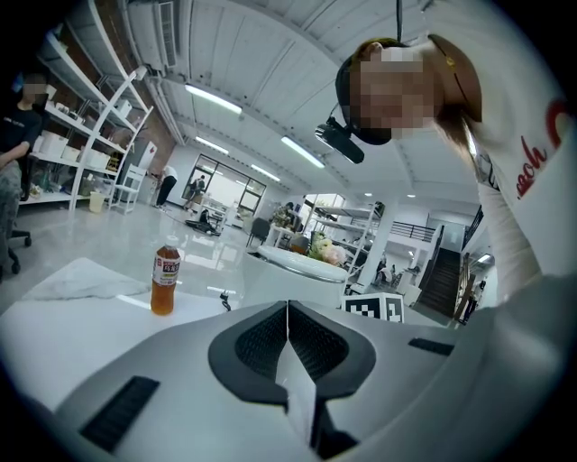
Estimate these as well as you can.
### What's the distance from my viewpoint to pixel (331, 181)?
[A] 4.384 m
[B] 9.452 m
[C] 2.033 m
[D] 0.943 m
A

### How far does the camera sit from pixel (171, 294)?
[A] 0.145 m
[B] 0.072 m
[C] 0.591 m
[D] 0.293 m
D

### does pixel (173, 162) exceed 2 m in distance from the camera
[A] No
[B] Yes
B

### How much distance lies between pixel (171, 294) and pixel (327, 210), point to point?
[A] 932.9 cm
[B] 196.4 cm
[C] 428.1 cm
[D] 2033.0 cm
C

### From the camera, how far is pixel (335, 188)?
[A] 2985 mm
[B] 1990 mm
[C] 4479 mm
C

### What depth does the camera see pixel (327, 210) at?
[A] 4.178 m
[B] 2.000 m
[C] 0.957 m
A

